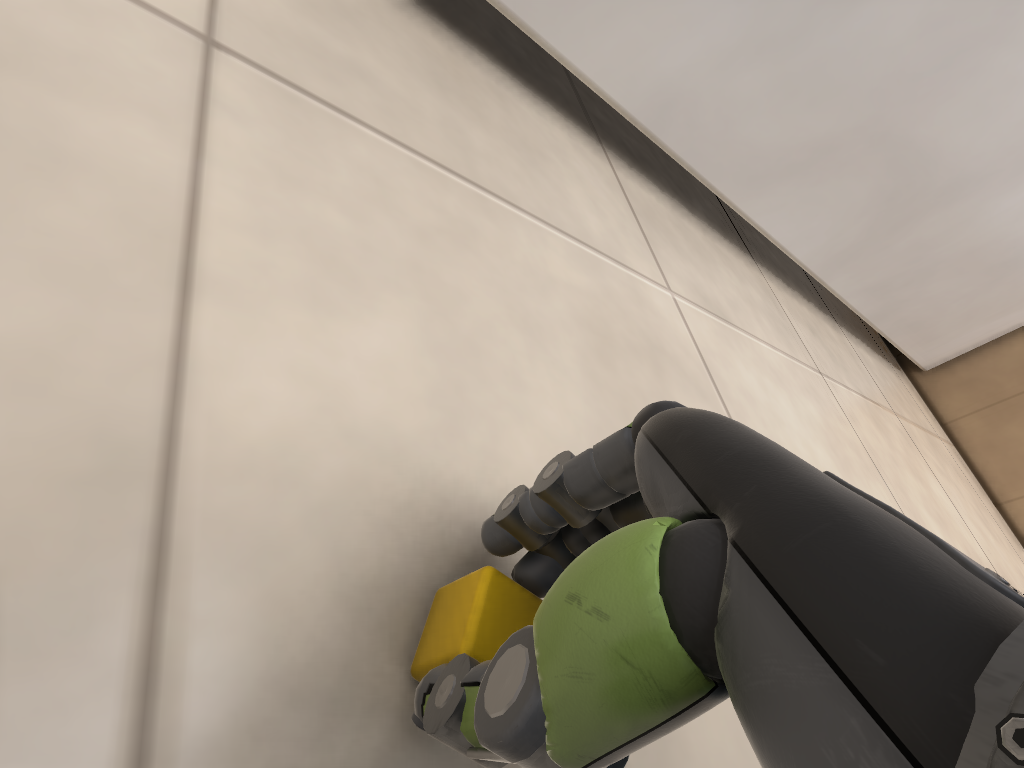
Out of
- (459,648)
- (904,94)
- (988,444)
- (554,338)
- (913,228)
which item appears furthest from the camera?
(988,444)

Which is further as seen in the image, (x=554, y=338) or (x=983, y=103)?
(x=983, y=103)

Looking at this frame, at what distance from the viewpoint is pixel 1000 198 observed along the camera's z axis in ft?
2.785

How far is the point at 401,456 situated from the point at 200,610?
8.2 centimetres

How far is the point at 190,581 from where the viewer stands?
138mm

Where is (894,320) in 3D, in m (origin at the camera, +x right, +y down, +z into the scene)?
(0.815, -0.135, 1.147)

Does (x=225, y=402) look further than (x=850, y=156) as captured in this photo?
No

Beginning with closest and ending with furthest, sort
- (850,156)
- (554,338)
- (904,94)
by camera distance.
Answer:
(554,338) < (904,94) < (850,156)

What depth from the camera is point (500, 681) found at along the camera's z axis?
0.103 metres

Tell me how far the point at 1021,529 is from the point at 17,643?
1.774 m

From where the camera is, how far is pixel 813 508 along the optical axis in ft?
0.250

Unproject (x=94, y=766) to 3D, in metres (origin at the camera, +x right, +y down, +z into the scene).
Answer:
(-0.086, 0.078, 0.110)

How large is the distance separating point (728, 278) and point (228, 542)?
2.229 feet

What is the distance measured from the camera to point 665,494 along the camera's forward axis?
0.105 meters

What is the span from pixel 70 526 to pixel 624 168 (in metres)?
0.627

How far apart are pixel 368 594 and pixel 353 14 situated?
38.0cm

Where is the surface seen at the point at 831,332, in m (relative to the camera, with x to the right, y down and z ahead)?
(0.610, -0.098, 1.028)

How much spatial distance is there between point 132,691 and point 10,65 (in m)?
0.201

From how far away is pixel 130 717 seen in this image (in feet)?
0.386

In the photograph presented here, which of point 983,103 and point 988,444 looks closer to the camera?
point 983,103

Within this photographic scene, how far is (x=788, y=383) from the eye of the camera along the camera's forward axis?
2.060 feet

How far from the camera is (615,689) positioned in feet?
0.274

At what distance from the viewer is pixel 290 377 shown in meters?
0.188
